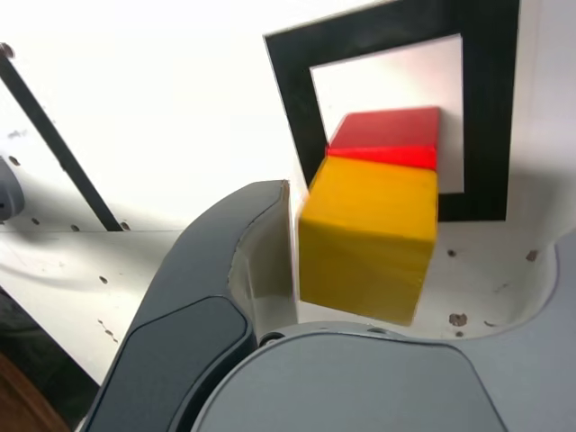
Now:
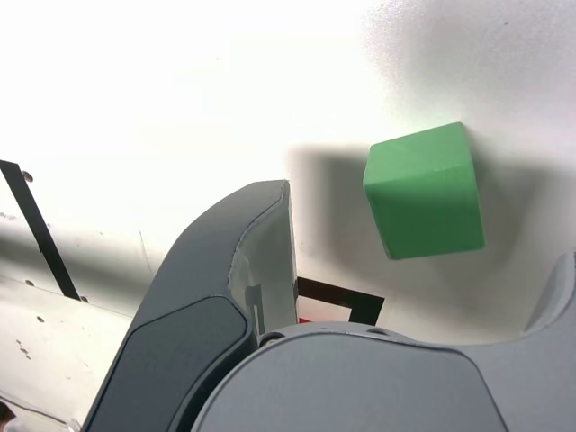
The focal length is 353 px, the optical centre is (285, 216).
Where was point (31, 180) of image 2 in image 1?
[13, 55]
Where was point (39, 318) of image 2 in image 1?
[101, 278]
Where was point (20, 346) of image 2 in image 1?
[103, 326]
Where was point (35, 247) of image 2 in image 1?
[59, 169]
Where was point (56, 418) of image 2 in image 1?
hidden
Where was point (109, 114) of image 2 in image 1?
out of view
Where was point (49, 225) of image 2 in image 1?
[55, 122]
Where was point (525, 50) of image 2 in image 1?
out of view
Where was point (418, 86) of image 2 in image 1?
out of view
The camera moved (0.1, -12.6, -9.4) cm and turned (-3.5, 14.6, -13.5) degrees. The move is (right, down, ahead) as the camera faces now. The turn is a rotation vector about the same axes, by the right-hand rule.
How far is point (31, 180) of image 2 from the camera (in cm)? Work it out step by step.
In image 1: (13, 55)
Lens distortion: small
Without the rotation = (13, 55) rotated by (3.5, -14.6, 13.5) degrees = (-117, -113)
Shift in y = -113 − 180 = -293 px
Pixels from centre = -113 − 216 = -329 px
Depth = (focal length × move down − pixels from centre × move ahead) / shift = (353 × (-12.6) − (-329) × (-9.4)) / (-293) = (-4447.8 − 3092.6) / (-293) = -7540.4 / (-293) = 25.7 cm
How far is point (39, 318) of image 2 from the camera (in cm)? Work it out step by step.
In image 1: (101, 278)
Lens distortion: small
Without the rotation = (101, 278) rotated by (3.5, -14.6, 13.5) degrees = (-41, 201)
Shift in y = 201 − 318 = -117 px
Pixels from centre = 201 − 216 = -15 px
Depth = (focal length × move down − pixels from centre × move ahead) / shift = (353 × (-12.6) − (-15) × (-9.4)) / (-117) = (-4447.8 − 141) / (-117) = -4588.8 / (-117) = 39.2 cm
